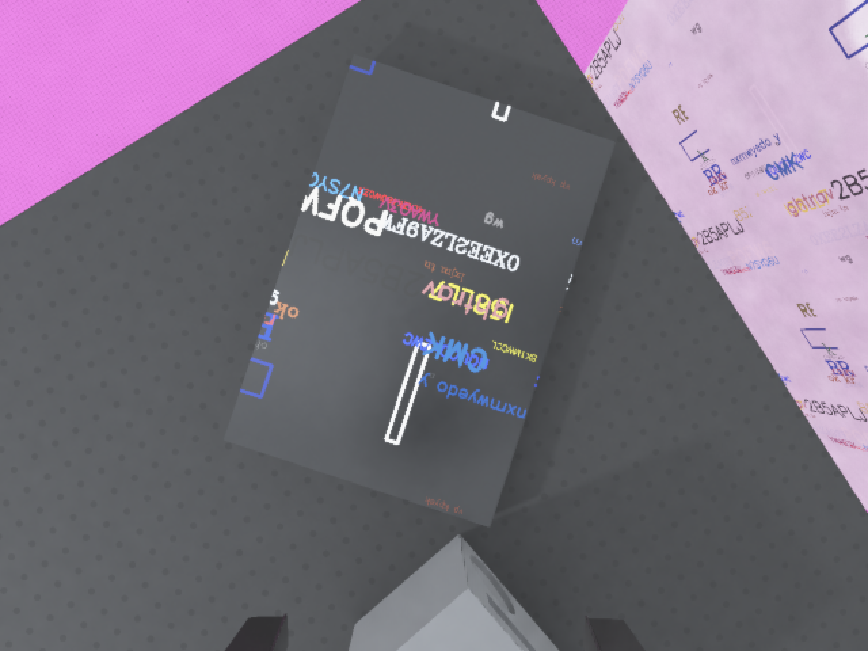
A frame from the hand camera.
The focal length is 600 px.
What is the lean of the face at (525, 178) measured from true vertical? 90°.
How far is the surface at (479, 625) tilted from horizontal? 0°.
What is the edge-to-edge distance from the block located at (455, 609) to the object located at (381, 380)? 13mm.
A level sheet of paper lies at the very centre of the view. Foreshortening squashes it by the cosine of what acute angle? 1°.
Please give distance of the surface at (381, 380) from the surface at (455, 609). 113mm.
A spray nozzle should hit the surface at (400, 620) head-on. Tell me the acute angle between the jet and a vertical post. 90°.
